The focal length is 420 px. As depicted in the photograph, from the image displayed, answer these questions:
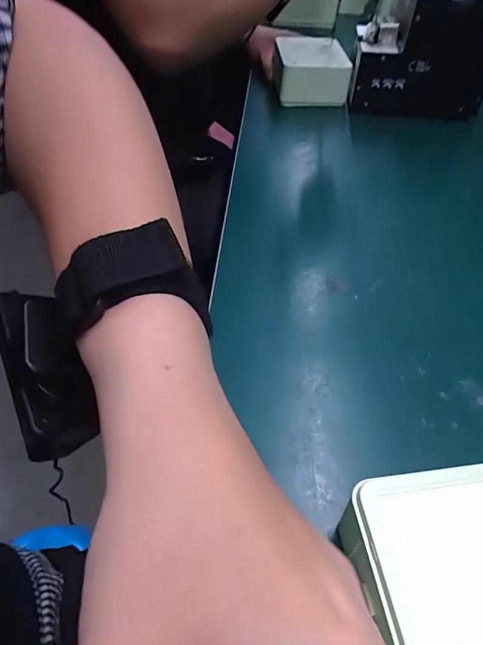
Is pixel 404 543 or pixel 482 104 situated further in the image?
pixel 482 104

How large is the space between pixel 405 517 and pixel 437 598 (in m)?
0.034

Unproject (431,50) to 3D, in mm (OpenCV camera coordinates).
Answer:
(263, -377, 580)

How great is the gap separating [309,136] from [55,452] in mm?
571

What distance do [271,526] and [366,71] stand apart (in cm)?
66.4

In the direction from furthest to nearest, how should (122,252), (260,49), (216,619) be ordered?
(260,49) > (122,252) > (216,619)

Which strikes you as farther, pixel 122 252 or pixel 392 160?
pixel 392 160

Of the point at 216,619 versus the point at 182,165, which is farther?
the point at 182,165

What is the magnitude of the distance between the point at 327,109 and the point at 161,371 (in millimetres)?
659

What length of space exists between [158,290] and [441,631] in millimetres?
185

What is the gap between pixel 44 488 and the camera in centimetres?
111.5

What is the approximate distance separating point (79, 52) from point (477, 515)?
0.288 m

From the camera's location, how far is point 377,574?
0.190m

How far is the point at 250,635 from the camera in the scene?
0.336 ft

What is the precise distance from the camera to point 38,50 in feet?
0.594

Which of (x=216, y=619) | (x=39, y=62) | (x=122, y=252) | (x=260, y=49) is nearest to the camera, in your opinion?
(x=216, y=619)

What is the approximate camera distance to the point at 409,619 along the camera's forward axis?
179 mm

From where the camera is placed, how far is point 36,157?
0.249 meters

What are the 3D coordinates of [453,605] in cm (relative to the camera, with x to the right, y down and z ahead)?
(9.4, 12.5, 18.5)

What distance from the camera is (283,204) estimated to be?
637 mm

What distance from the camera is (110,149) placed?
0.250 meters

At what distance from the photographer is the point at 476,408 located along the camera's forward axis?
30.1 cm

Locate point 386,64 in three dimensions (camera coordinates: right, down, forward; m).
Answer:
(0.205, -0.366, 0.593)
